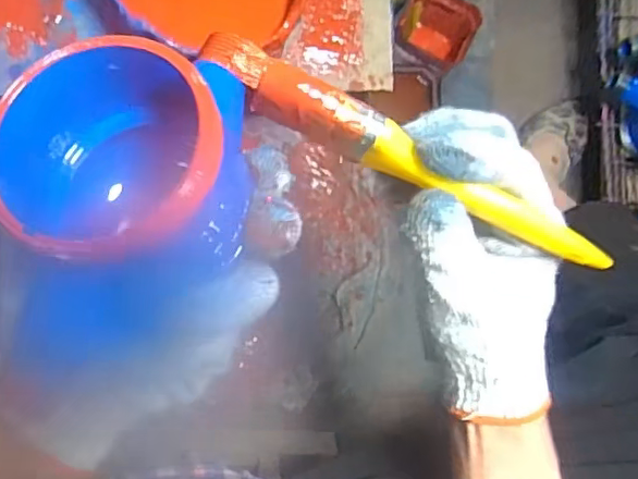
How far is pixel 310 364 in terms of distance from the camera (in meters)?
0.729

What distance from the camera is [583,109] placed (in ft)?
2.649

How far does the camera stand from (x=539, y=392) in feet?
1.047

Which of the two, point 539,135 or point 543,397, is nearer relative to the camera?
point 543,397

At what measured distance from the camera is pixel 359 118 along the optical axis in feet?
0.813

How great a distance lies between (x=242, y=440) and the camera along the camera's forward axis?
2.288ft

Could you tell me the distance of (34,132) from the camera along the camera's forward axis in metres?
0.202

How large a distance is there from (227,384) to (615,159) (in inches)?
19.91

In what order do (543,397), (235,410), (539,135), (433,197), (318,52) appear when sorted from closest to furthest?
(433,197) → (543,397) → (318,52) → (235,410) → (539,135)

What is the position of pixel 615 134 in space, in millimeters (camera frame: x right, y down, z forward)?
(330, -118, 718)

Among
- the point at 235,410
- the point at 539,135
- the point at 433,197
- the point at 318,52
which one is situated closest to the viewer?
the point at 433,197

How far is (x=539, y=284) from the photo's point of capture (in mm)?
302

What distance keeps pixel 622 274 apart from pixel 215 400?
1.421 feet

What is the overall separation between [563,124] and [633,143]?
103mm

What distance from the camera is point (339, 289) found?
2.390 feet

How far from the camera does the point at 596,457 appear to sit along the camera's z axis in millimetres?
443

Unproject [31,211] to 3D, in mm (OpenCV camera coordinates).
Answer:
(-99, -10, 204)

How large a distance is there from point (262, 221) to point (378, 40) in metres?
0.368

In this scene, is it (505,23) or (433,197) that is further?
(505,23)

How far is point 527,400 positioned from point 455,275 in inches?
3.33

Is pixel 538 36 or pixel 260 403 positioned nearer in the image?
pixel 260 403

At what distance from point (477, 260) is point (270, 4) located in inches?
13.28

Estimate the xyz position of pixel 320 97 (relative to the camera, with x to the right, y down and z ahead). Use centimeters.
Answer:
(0.0, -5.7, 24.5)
